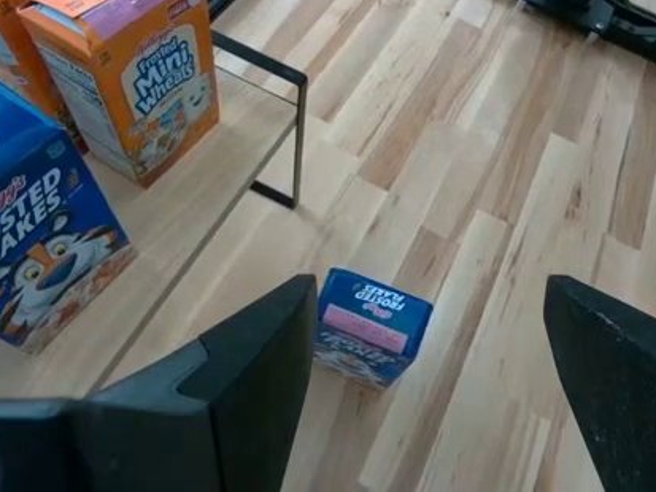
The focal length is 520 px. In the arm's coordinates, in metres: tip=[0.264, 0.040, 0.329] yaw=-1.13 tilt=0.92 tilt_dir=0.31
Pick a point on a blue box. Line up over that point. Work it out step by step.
Blue box: pixel (3, 240)
Where the gripper would land: (332, 466)
Gap right in the picture: about -0.150 m
Gap up in the picture: about 0.055 m
Picture right, in the arm's axes = (cos(yaw), sin(yaw)) = (cos(-1.13), sin(-1.13)) = (0.427, -0.904)
Picture up, in the arm's axes = (-sin(yaw), cos(yaw)) = (0.904, 0.427)
Move = gap right * picture right + gap up * picture up = -0.150 * (0.427, -0.904) + 0.055 * (0.904, 0.427) = (-0.014, 0.159) m
Goal = tip + move = (0.264, 0.040) + (-0.014, 0.159) = (0.250, 0.199) m
Distance to move = sqrt((-0.014)^2 + 0.159^2) = 0.160 m
Lined up before the move (within 0.02 m)? 0.160 >= 0.02, so no
